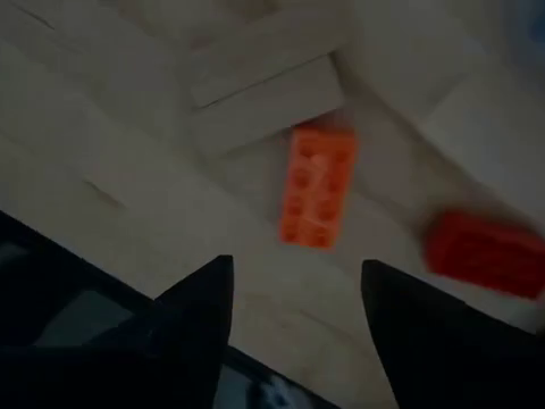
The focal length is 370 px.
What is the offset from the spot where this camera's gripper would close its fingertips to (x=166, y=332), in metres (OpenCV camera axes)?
(-0.026, 0.002, -0.048)

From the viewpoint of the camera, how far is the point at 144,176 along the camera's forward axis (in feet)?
0.702

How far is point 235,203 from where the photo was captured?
0.217m

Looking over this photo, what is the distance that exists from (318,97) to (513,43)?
0.092 meters

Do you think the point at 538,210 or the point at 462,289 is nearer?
the point at 538,210

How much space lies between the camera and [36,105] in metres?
0.199

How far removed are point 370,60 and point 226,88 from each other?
70 mm

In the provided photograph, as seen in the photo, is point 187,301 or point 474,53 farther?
point 474,53

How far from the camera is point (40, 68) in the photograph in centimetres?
19.0

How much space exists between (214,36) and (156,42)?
0.029 metres

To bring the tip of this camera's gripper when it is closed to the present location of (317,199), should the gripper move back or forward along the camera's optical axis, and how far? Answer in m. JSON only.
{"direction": "forward", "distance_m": 0.079}

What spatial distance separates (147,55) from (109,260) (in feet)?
0.445

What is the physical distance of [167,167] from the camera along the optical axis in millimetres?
210

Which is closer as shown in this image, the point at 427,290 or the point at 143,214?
the point at 427,290

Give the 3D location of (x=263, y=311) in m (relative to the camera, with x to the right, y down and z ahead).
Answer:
(-0.006, 0.074, 0.253)

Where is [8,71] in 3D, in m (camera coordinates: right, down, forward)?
(-0.140, -0.071, 0.192)

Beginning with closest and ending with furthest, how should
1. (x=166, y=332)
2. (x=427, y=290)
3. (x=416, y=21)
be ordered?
(x=166, y=332)
(x=427, y=290)
(x=416, y=21)

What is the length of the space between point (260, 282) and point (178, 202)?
74 mm

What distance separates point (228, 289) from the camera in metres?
0.092

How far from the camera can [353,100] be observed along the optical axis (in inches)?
7.31

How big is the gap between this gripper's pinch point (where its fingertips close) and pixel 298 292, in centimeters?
13.9

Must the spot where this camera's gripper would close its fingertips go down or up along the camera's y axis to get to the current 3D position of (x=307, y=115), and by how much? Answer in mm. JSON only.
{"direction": "up", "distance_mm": 62}

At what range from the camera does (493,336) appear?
0.062 m

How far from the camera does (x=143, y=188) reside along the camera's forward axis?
0.217m

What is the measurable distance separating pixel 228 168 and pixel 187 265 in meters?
0.075

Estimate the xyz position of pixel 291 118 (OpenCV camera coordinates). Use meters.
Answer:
(0.009, -0.041, 0.177)

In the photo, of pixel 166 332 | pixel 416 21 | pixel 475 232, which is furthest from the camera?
pixel 475 232
